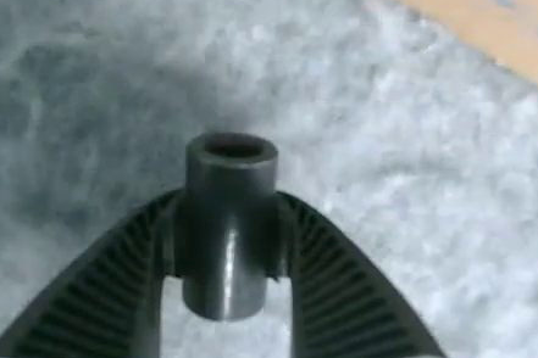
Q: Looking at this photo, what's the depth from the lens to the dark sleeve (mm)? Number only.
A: 104
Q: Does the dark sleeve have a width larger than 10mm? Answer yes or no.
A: Yes
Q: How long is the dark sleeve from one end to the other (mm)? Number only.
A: 38
